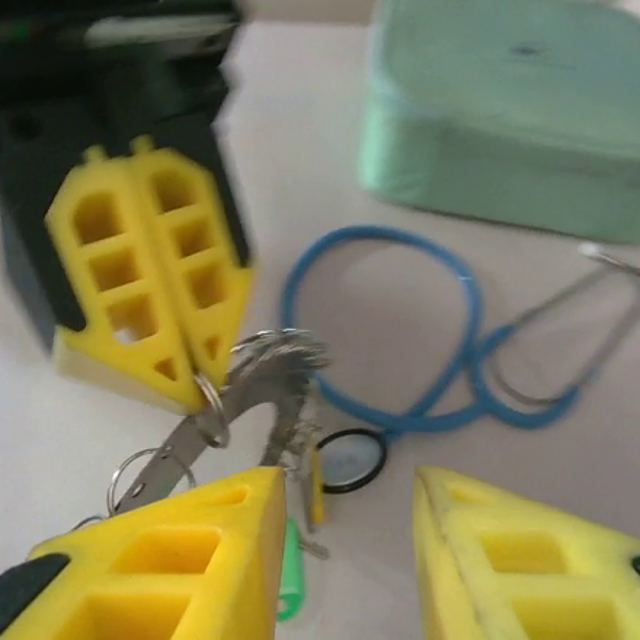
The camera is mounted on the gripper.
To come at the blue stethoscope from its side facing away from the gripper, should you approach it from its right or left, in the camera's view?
Right.

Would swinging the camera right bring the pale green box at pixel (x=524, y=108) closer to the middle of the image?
Yes.

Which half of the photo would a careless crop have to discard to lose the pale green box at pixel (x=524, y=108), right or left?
Right.

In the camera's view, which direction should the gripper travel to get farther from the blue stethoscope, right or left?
Left.

